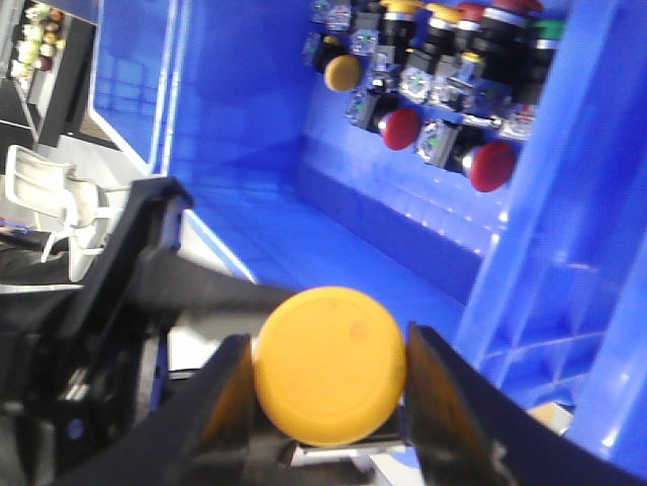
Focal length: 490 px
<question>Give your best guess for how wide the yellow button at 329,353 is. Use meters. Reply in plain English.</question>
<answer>The width of the yellow button at 329,353 is 0.033 meters.</answer>
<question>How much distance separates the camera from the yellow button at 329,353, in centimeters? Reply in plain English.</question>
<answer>The estimated depth of the yellow button at 329,353 from the camera is 10.8 centimeters.</answer>
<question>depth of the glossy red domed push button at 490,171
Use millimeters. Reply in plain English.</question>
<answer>The camera is separated from the glossy red domed push button at 490,171 by 367 millimeters.</answer>
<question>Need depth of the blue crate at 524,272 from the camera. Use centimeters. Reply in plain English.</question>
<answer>In this image, the depth of the blue crate at 524,272 is roughly 19.3 centimeters.</answer>
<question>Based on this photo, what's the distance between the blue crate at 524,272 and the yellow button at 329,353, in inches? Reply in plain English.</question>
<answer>The vector from the blue crate at 524,272 to the yellow button at 329,353 has a length of 4.5 inches.</answer>
